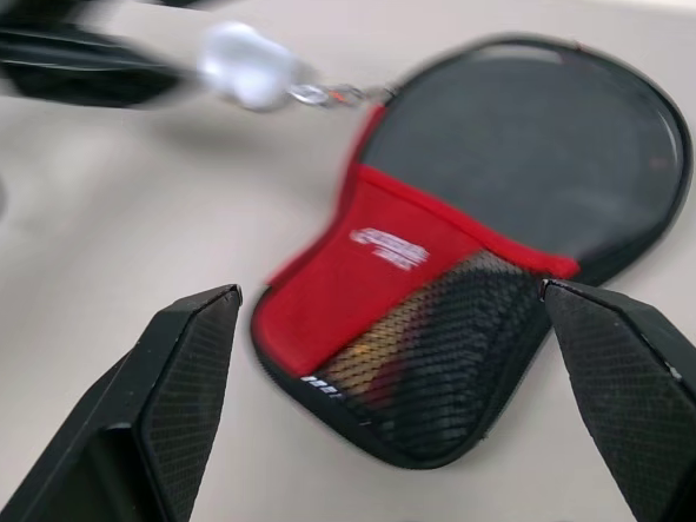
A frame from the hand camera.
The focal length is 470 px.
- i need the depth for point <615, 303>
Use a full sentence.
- In camera coordinates, point <615, 303> has a depth of 8.2 centimeters.
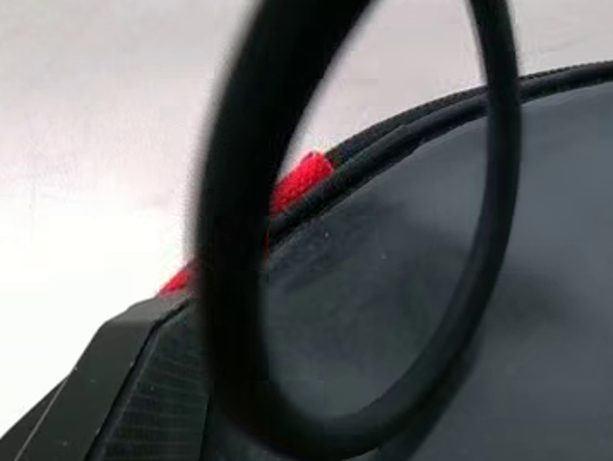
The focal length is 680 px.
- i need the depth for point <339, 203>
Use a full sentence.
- In camera coordinates, point <339, 203> has a depth of 11.0 centimeters.
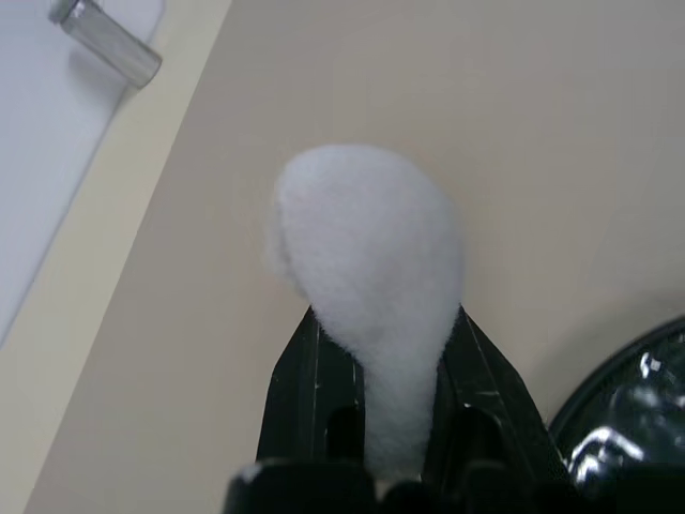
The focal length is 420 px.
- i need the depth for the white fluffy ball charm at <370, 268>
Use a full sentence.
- In camera coordinates, the white fluffy ball charm at <370, 268> has a depth of 6.5 centimeters.
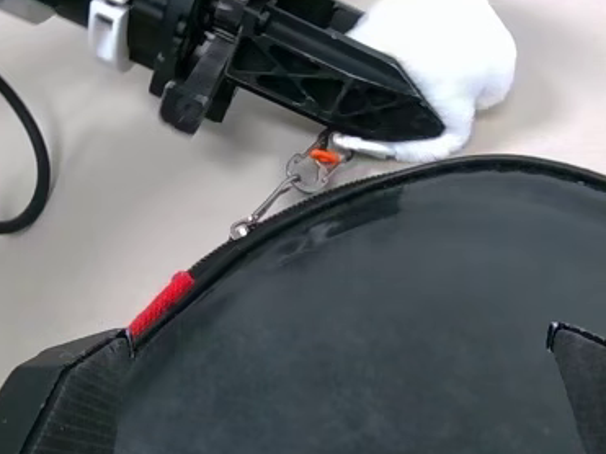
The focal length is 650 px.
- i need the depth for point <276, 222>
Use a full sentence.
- In camera coordinates, point <276, 222> has a depth of 18.6 centimeters.
